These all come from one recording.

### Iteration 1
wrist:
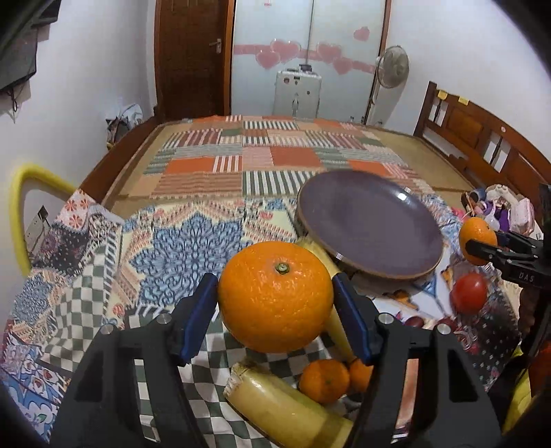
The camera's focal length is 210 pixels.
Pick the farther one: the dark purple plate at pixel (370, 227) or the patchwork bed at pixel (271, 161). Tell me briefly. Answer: The patchwork bed sits farther back.

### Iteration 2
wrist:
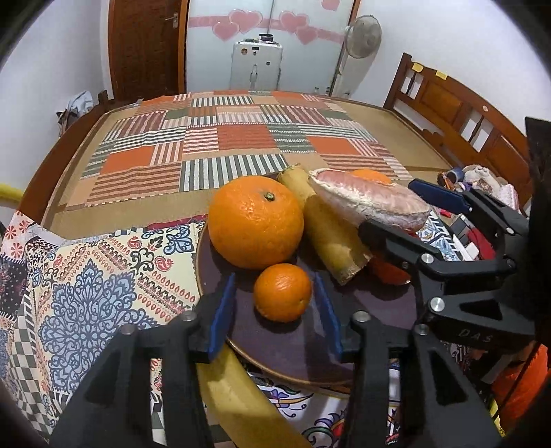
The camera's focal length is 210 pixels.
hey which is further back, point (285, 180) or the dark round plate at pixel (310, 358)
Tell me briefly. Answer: Point (285, 180), by depth.

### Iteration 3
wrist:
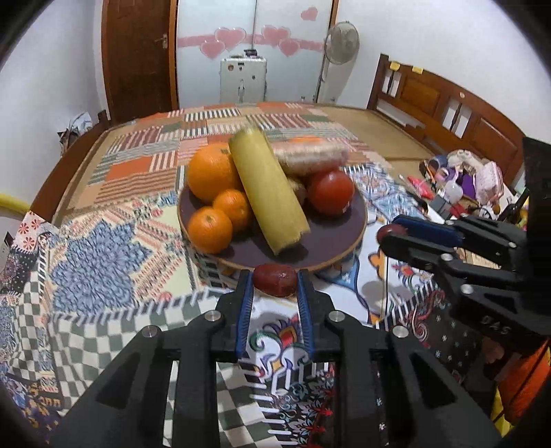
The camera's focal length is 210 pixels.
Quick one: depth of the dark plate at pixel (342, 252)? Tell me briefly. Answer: It's roughly 16.9 centimeters from the lens.
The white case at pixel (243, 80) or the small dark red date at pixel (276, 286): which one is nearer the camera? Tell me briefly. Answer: The nearer one is the small dark red date.
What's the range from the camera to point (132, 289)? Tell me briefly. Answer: It's roughly 15.2 centimeters from the lens.
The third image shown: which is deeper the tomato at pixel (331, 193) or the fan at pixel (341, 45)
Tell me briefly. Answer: The fan is further.
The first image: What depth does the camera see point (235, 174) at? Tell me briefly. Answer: About 66.8 centimeters.
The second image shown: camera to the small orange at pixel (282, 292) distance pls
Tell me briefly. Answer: That's 11.6 centimeters.
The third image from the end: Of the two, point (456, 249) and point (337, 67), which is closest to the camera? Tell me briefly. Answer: Point (456, 249) is in front.
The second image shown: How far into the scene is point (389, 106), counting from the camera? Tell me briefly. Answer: It's about 131.3 centimeters away.
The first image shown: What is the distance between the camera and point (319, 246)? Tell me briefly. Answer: Roughly 19.7 centimeters.
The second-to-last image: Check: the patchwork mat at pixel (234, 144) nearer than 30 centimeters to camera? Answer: nope
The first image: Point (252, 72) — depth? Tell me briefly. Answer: Looks like 161.3 centimeters.
